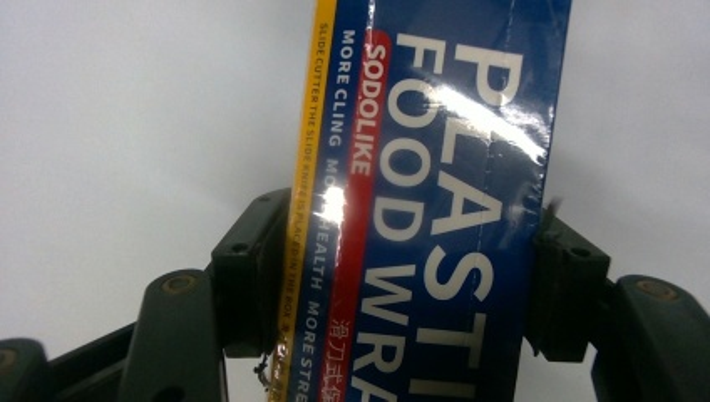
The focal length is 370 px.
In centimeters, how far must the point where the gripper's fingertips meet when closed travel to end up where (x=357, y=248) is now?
4.3

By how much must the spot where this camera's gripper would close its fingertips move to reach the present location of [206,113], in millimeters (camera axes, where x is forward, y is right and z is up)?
(35, -69, 42)

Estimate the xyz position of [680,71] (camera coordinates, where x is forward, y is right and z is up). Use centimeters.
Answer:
(13.5, 12.2, 4.8)

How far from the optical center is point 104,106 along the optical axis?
0.148 metres

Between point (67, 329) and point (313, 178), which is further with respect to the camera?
point (67, 329)

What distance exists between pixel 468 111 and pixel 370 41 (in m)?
0.023

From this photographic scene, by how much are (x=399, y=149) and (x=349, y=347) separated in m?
0.041

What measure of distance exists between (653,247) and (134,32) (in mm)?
223

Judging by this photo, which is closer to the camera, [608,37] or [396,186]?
[396,186]

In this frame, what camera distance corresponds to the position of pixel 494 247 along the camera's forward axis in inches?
2.74

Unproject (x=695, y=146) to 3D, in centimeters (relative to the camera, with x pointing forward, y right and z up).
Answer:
(13.7, 12.9, 2.0)

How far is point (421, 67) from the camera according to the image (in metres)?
0.070

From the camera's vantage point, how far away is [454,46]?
0.069 meters

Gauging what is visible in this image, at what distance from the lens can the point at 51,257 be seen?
0.154 m

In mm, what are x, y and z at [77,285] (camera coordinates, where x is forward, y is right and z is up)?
(155, -118, -36)

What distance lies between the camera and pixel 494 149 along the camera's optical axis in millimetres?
68

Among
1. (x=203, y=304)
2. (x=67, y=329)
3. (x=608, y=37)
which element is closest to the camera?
(x=203, y=304)

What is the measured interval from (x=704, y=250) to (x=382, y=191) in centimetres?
14.9

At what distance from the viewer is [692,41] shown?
13.4cm

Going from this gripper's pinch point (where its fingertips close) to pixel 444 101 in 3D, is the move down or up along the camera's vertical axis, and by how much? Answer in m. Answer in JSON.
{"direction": "up", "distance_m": 0.025}

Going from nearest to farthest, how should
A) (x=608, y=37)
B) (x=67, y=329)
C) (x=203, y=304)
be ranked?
(x=203, y=304)
(x=608, y=37)
(x=67, y=329)

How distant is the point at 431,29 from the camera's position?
0.070 meters

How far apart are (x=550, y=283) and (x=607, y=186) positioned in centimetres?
9.6

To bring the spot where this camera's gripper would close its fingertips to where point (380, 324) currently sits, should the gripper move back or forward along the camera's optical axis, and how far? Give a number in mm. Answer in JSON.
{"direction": "back", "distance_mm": 40}

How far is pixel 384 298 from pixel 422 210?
0.063ft

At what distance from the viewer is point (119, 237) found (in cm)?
15.2

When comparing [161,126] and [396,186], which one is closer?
[396,186]
